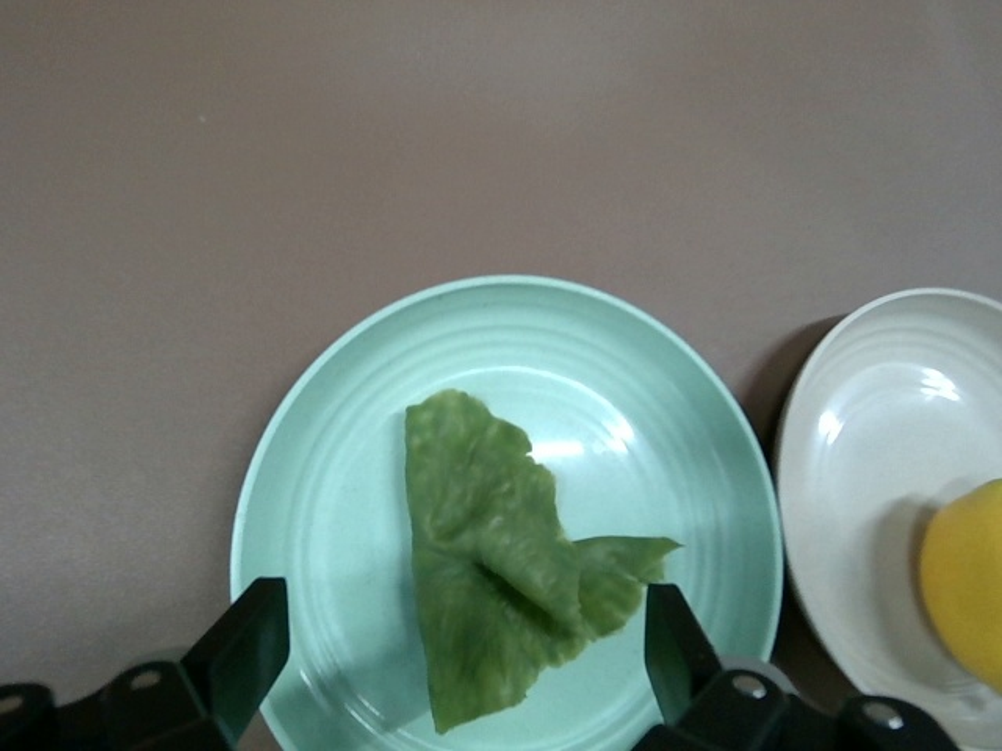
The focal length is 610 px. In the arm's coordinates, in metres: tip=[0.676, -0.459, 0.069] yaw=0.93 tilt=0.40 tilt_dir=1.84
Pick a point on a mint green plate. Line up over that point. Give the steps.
Mint green plate: at (648, 446)
Going straight down, the gripper lands at: (442, 592)
Error right in the picture ≈ 0.084 m
Error up in the picture ≈ 0.051 m
Picture right, in the arm's axes = (cos(yaw), sin(yaw)) = (cos(0.93), sin(0.93)) = (0.598, 0.802)
Picture up, in the arm's axes = (-sin(yaw), cos(yaw)) = (-0.802, 0.598)
Move = error right × picture right + error up × picture up = 0.084 × (0.598, 0.802) + 0.051 × (-0.802, 0.598) = (0.009, 0.098) m
Goal = tip + move = (0.676, -0.459) + (0.009, 0.098) = (0.685, -0.361) m
Distance to move = √(0.009² + 0.098²) = 0.098 m
Lined up already (within 0.02 m)? 0.098 ≥ 0.02, so no
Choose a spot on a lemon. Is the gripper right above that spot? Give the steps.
Lemon: at (962, 543)
Going straight down, the gripper lands at: (442, 592)
Error right in the picture ≈ 0.203 m
Error up in the picture ≈ 0.010 m
Picture right, in the arm's axes = (cos(yaw), sin(yaw)) = (cos(0.93), sin(0.93)) = (0.598, 0.802)
Picture up, in the arm's axes = (-sin(yaw), cos(yaw)) = (-0.802, 0.598)
Move = error right × picture right + error up × picture up = 0.203 × (0.598, 0.802) + 0.010 × (-0.802, 0.598) = (0.113, 0.169) m
Goal = tip + move = (0.676, -0.459) + (0.113, 0.169) = (0.789, -0.290) m
Distance to move = √(0.113² + 0.169²) = 0.203 m
Lined up (within 0.02 m)? 0.203 ≥ 0.02, so no
